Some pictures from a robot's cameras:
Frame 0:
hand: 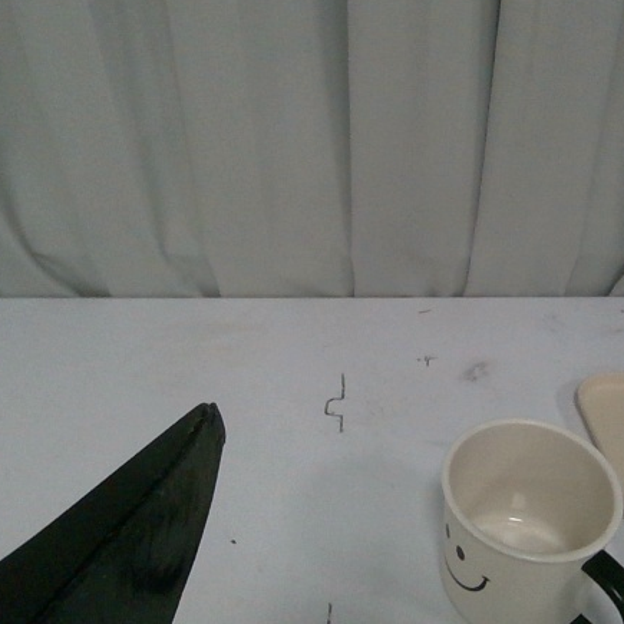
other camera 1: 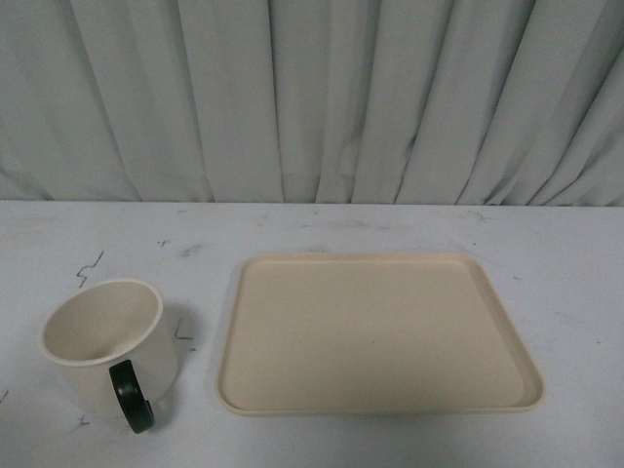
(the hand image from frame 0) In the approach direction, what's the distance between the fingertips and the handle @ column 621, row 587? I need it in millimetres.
80
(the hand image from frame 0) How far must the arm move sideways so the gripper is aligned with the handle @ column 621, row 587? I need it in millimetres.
right: 97
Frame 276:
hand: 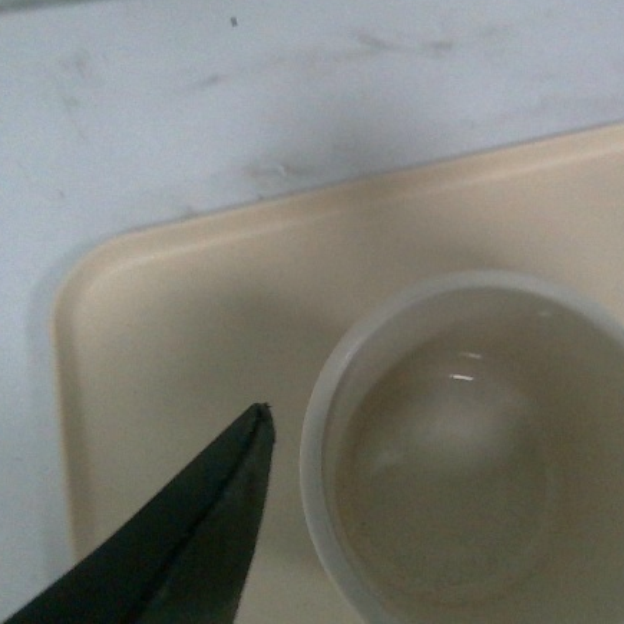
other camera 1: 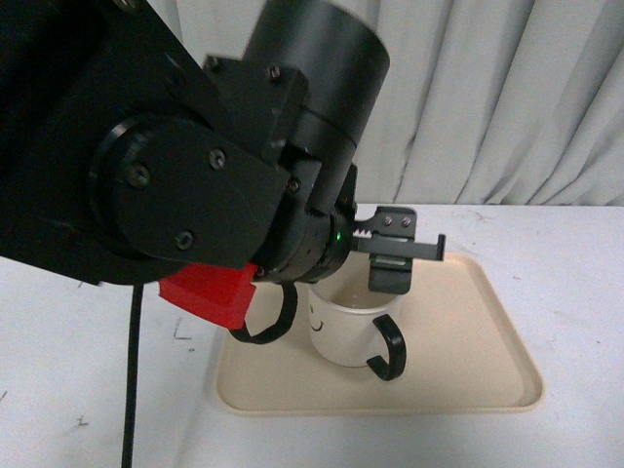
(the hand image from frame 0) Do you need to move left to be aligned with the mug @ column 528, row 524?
nope
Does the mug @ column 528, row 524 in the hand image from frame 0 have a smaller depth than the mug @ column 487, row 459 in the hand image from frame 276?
nope
